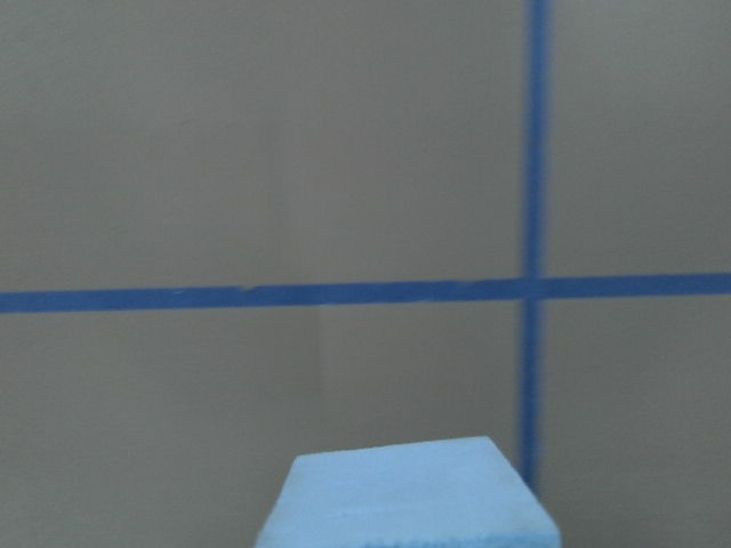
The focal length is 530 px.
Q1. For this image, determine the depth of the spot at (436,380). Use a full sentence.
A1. The spot at (436,380) is at a depth of 25.3 cm.

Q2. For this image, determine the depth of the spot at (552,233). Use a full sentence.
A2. The spot at (552,233) is at a depth of 25.2 cm.

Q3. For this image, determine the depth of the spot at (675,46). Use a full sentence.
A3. The spot at (675,46) is at a depth of 24.9 cm.

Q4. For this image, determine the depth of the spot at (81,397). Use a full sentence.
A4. The spot at (81,397) is at a depth of 25.4 cm.

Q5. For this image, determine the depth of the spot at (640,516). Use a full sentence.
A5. The spot at (640,516) is at a depth of 25.4 cm.

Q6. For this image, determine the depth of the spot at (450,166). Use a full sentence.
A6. The spot at (450,166) is at a depth of 25.1 cm.

